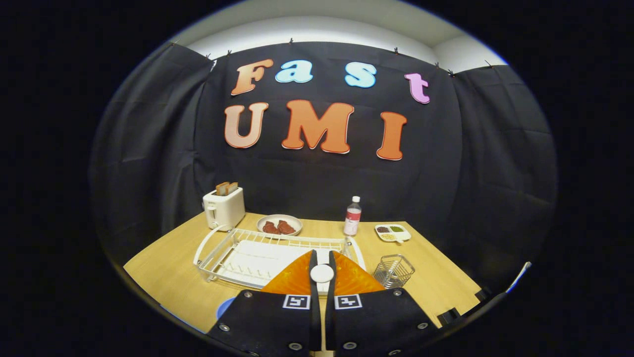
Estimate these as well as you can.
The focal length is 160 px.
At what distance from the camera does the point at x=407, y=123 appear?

76cm

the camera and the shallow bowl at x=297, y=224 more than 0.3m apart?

yes

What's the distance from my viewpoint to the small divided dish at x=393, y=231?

66cm

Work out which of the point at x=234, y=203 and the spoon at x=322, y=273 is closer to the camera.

the spoon at x=322, y=273

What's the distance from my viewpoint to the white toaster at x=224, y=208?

51cm

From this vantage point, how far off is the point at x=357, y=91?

72cm

